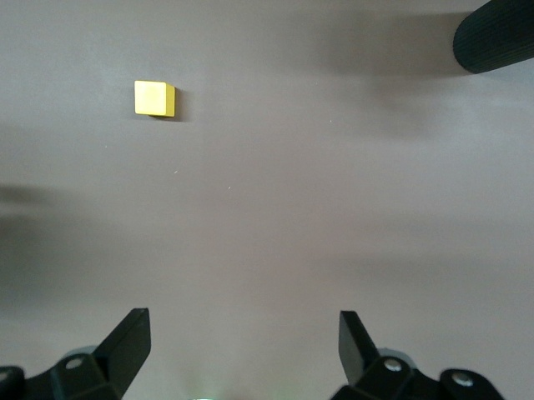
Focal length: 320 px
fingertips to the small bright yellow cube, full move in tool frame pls Travel 6.5 inches left, 7.2 inches up and 14.3 inches forward.
